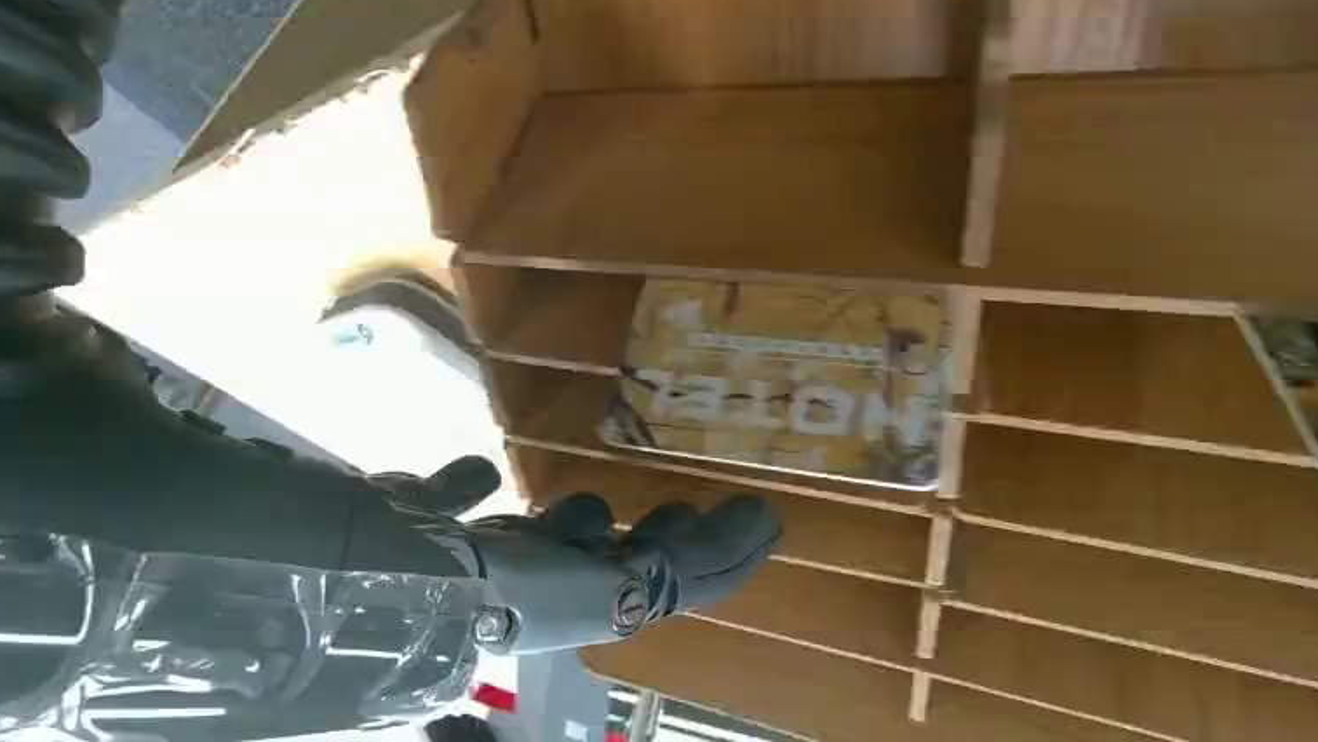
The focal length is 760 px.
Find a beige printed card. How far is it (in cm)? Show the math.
Pixel: (784, 382)
Edges: (627, 346), (947, 391)
Size in pixels = sqrt((947 - 627)^2 + (391 - 346)^2) = 323 px
Physical size: about 5.3 cm
Depth = focal length * physical size / size in pixels = 760 * 5.3 / 323 = 12.5 cm
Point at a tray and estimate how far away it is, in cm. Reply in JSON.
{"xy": [758, 168], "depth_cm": 15.2}
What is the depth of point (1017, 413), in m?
0.133
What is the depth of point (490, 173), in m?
0.169
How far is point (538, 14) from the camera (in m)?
0.174
